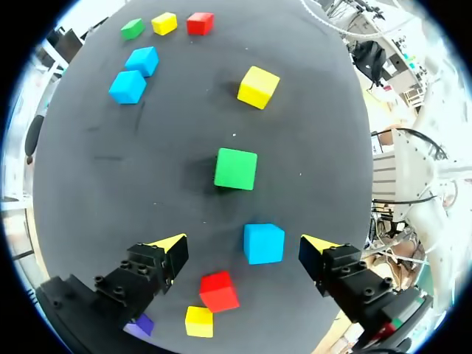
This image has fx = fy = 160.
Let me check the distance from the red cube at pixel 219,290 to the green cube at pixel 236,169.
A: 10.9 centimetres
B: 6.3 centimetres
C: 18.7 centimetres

A

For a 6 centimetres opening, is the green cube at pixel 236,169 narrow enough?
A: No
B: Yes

B

